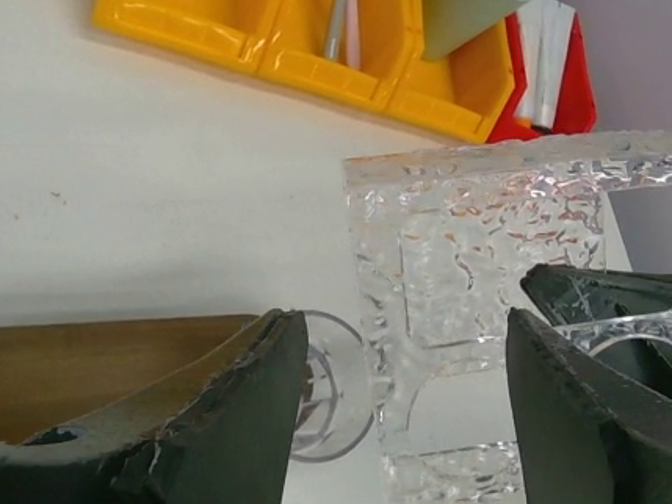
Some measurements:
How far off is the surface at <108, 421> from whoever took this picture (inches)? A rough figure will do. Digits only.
3

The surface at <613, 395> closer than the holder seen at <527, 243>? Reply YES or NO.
YES

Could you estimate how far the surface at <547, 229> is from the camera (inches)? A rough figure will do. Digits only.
7

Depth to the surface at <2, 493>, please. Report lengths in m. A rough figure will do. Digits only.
0.05

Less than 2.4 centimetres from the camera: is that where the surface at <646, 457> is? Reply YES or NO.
NO

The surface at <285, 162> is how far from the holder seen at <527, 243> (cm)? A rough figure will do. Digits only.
37

